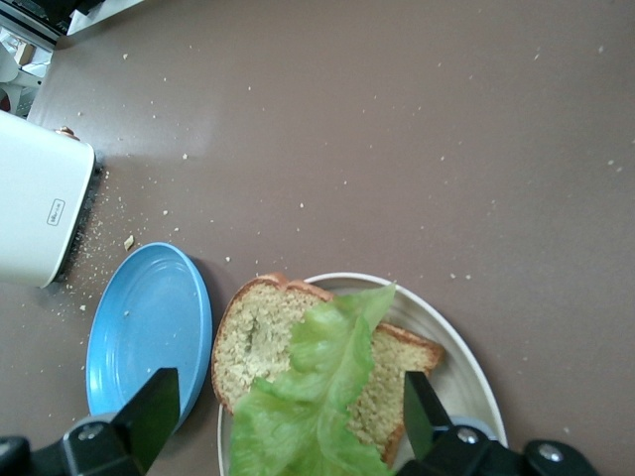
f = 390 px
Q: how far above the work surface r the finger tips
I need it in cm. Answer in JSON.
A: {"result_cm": 10.2}
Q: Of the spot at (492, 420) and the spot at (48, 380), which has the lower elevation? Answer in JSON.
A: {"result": "spot at (48, 380)"}
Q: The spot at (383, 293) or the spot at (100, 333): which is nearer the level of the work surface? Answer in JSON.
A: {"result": "spot at (100, 333)"}
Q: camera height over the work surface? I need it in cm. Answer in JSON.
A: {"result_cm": 23.8}
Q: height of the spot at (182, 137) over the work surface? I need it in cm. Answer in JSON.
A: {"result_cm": 0.0}
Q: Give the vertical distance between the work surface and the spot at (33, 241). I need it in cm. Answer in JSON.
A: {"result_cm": 5.6}
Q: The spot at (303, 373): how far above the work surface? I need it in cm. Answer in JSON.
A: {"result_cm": 8.2}
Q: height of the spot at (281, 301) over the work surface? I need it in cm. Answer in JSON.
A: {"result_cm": 4.4}
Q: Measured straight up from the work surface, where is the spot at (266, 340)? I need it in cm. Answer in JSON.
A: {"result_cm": 4.0}
